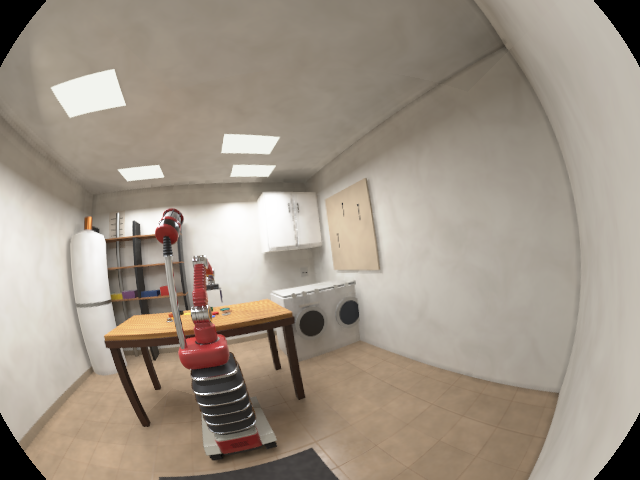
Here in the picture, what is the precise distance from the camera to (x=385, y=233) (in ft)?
7.762

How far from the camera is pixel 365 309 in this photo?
2770 millimetres

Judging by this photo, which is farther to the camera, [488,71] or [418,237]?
[418,237]

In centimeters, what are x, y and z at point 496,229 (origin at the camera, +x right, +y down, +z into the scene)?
(132.2, -7.9, 127.0)

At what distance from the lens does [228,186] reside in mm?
3421

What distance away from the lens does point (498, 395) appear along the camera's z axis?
997 mm

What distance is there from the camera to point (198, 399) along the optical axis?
3.079 feet

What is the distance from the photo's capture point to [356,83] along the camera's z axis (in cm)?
151.8

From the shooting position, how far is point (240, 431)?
96.5cm

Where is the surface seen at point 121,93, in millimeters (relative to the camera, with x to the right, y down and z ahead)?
(-1529, -1128, 908)

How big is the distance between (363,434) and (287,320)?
108.5 cm

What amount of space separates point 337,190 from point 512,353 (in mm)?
2894

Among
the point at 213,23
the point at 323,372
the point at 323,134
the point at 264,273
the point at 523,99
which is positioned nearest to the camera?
the point at 213,23

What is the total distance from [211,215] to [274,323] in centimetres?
239.2

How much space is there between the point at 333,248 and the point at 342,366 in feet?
5.585

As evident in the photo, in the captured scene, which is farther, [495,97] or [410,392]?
[410,392]

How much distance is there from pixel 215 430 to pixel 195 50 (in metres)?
2.440

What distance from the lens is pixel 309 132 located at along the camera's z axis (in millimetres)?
2299

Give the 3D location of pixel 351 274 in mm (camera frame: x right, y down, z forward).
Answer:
(438, 479, 3000)

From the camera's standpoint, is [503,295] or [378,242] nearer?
[503,295]

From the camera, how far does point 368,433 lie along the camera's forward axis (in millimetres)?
1095

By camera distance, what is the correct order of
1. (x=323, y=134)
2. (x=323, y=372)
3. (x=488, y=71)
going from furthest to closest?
(x=323, y=134)
(x=323, y=372)
(x=488, y=71)

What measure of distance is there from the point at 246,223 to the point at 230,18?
3.051 metres
